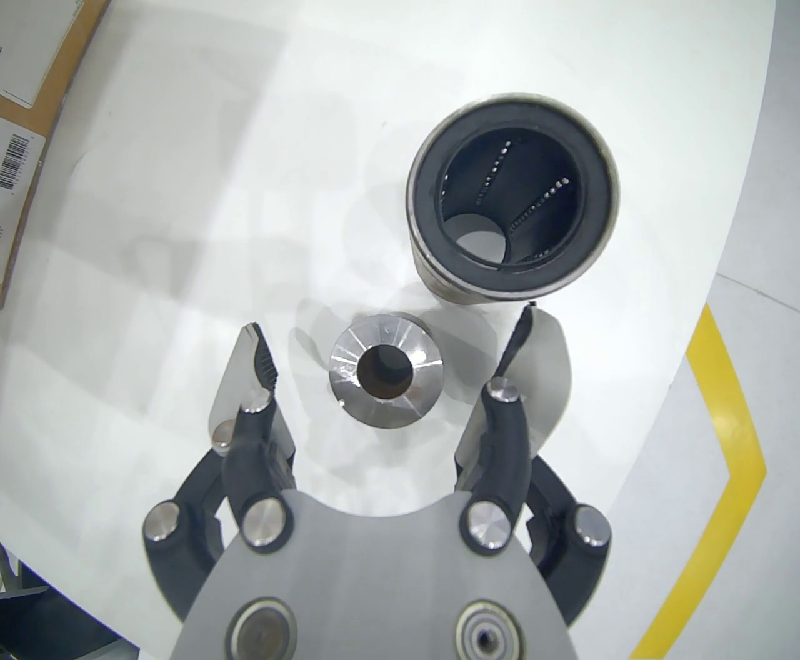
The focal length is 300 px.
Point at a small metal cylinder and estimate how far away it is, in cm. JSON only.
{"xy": [512, 191], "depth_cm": 10.3}
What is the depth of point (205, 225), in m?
0.158
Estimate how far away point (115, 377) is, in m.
0.169
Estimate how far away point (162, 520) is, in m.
0.069
